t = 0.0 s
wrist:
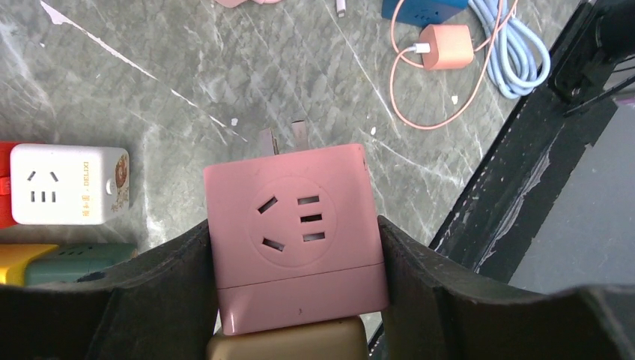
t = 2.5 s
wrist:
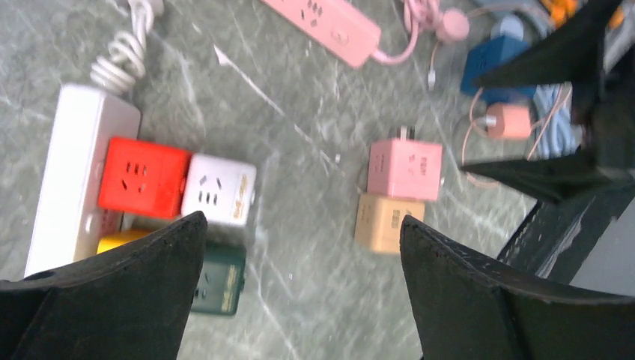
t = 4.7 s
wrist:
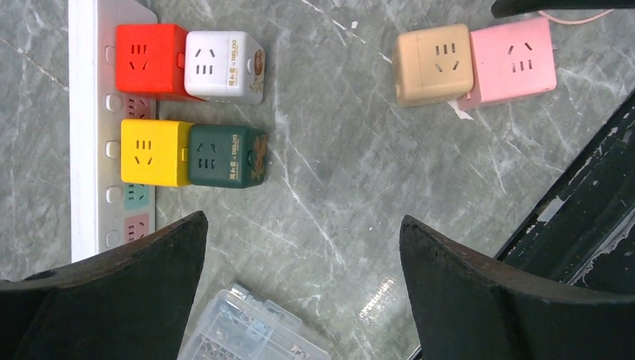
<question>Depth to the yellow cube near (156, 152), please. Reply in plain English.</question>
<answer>Close to 288 mm.</answer>
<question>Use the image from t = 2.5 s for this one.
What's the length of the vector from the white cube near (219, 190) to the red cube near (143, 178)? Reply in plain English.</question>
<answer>I'd say 60 mm.</answer>
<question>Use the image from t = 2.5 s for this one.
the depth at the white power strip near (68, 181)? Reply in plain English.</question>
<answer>The white power strip near (68, 181) sits about 235 mm away.</answer>
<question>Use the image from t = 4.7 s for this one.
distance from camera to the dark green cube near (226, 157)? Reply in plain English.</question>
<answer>That's 288 mm.</answer>
